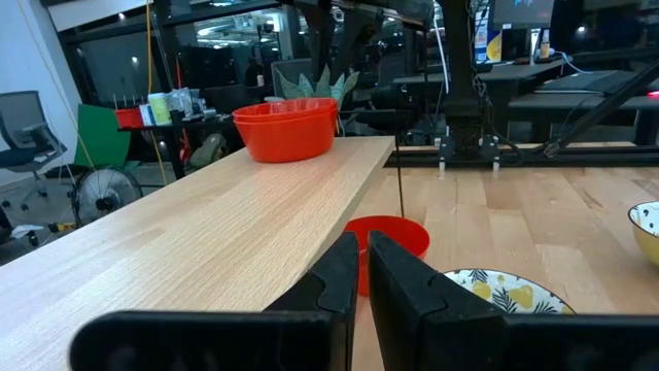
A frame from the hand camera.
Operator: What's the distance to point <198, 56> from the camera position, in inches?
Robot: The distance between the lens and point <198, 56> is 139.7 inches.
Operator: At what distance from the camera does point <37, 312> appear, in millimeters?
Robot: From the lens, point <37, 312> is about 172 millimeters away.
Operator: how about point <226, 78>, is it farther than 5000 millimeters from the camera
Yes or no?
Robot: No
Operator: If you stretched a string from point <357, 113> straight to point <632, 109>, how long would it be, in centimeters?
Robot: The direct distance between point <357, 113> and point <632, 109> works out to 58.1 centimeters.
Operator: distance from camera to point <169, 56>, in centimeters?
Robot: From the lens, point <169, 56> is about 354.1 centimeters away.
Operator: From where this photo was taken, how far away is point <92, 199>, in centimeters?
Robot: Looking through the camera, point <92, 199> is about 277.4 centimeters away.
